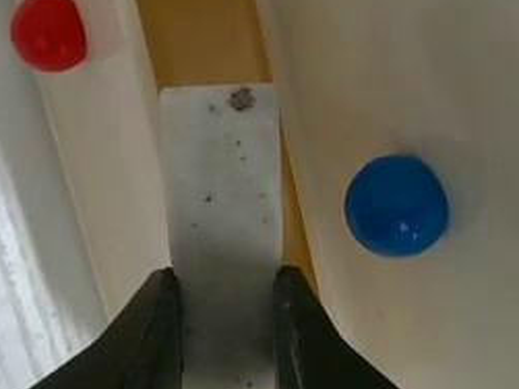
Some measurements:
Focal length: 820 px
quick one: x, y, z of the blue knob from the camera in cm? axes x right, y down, z forward.

[2.4, 0.5, 14.7]

